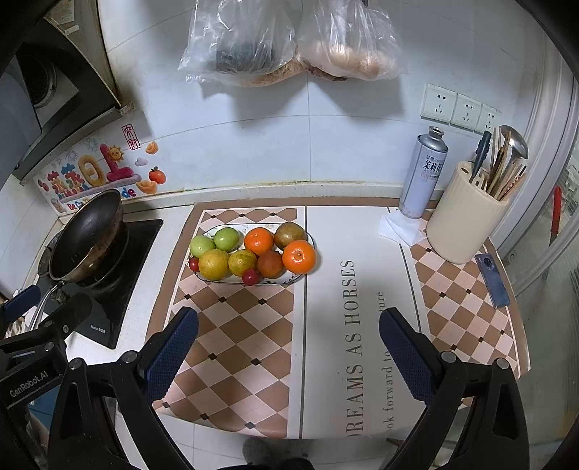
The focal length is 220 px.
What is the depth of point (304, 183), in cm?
57.4
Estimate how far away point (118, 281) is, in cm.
46.5
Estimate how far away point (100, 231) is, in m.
0.506
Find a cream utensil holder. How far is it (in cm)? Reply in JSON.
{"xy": [465, 216], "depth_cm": 34.5}
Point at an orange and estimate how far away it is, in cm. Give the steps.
Pixel: (298, 256)
Edge pixels: (282, 257), (316, 257)
Apparent size = 316 - 282 = 34 px
Actual size ≈ 6.1 cm
Depth = focal length × actual size / apparent size = 220 × 6.1 / 34 = 39.5 cm
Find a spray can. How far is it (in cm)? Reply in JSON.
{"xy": [429, 156], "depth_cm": 38.4}
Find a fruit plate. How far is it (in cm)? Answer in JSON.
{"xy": [288, 278], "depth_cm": 43.4}
